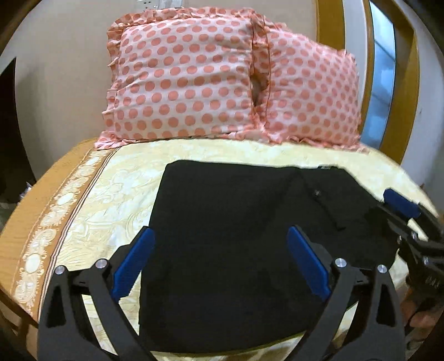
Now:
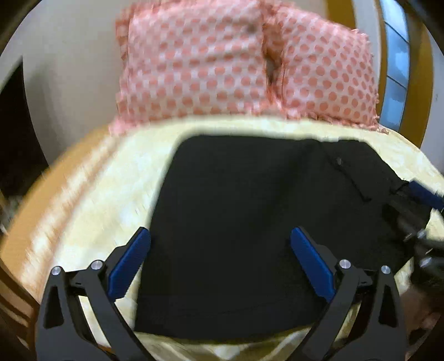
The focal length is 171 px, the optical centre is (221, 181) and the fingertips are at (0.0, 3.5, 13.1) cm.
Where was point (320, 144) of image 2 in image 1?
[300, 172]
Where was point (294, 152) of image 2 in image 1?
[275, 178]
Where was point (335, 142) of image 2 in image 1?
[315, 169]
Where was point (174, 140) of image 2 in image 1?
[159, 163]
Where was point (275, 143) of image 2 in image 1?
[257, 170]
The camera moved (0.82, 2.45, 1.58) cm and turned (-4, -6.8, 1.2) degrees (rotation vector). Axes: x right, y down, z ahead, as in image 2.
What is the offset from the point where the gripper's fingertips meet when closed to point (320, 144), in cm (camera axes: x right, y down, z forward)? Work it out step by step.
Match in image 1: (300, 172)
Lens distortion: too large to triangulate
Depth ≈ 22.4 cm
Right of the camera ≈ 15.0 cm
Down from the camera ≈ -5.6 cm
From the fingertips = (right, down, depth) − fingertips = (15.0, -5.6, 22.4) − (0.0, 3.5, 13.1) = (15.0, -9.1, 9.3) cm
Would closing now pinch that exact spot? no
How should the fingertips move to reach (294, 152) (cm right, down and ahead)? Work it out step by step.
Match in image 1: (275, 178)
Lens distortion: too large to triangulate
Depth ≈ 20.4 cm
Right of the camera ≈ 9.4 cm
Down from the camera ≈ -3.8 cm
From the fingertips = (right, down, depth) − fingertips = (9.4, -3.8, 20.4) − (0.0, 3.5, 13.1) = (9.4, -7.3, 7.3) cm
Would closing now pinch that exact spot? no
